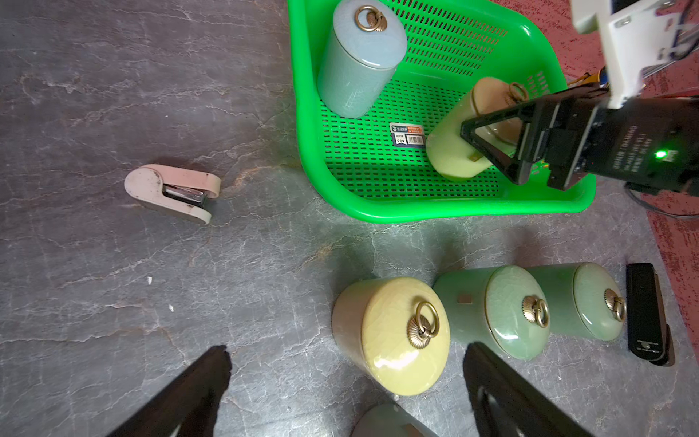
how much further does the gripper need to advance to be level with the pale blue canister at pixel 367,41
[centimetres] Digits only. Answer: 21.5
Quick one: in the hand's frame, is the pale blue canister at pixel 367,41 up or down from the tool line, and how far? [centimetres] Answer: up: 12.2
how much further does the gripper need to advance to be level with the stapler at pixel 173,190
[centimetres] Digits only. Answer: 13.9
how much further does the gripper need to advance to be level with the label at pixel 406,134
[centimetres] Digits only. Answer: 29.3
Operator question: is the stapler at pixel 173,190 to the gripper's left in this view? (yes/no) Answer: Yes.
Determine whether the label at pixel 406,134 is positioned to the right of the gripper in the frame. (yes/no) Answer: Yes.
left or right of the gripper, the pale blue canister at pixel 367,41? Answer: right
